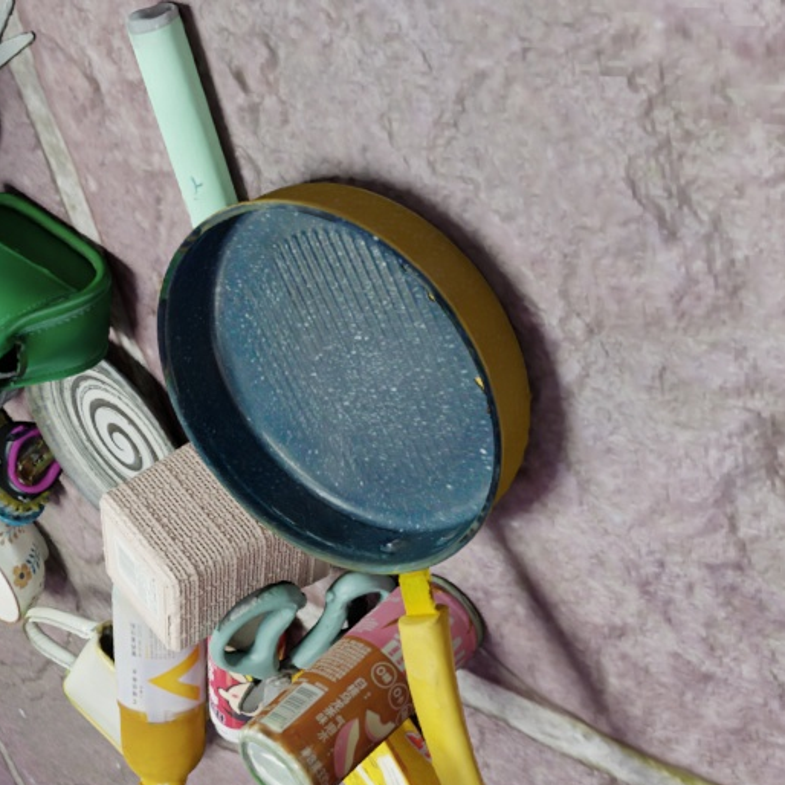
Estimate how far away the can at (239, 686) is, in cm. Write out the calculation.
Edge pixels: (258, 621), (209, 719)
Physical size ≈ 7.8 cm
Size in the image = √((258 - 209)² + (719 - 621)²) = 110 px
Focal length ≈ 1400 px
Depth = focal length · physical size / size in the image = 1400 · 7.8 / 110 = 99.3 cm
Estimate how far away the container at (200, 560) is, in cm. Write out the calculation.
Edge pixels: (101, 503), (328, 573)
Physical size ≈ 13.9 cm
Size in the image = √((328 - 101)² + (573 - 503)²) = 238 px
Depth = focal length · physical size / size in the image = 1400 · 13.9 / 238 = 81.8 cm
